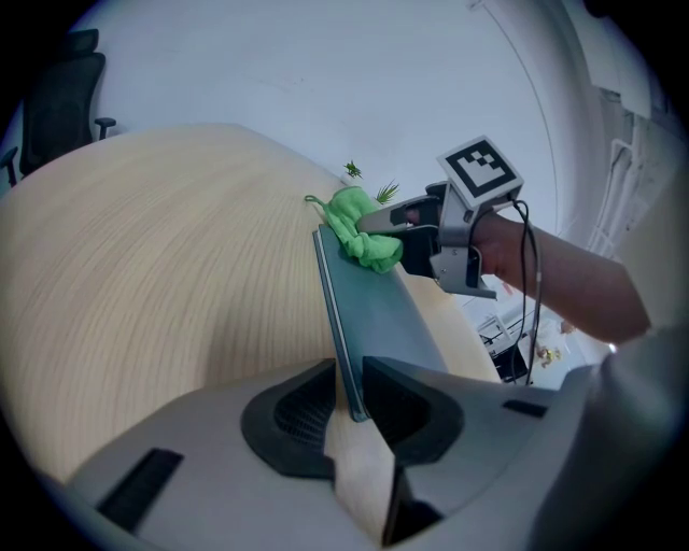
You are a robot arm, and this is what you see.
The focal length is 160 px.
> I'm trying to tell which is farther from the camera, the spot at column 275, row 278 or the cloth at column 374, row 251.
That's the cloth at column 374, row 251.
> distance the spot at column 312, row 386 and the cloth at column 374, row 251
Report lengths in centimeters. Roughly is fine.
I'd say 14 centimeters.
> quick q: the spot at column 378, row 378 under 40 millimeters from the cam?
no
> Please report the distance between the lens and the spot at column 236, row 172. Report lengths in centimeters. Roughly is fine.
About 22 centimeters from the camera.
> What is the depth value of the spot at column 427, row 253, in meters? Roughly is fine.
Estimated at 0.19 meters.
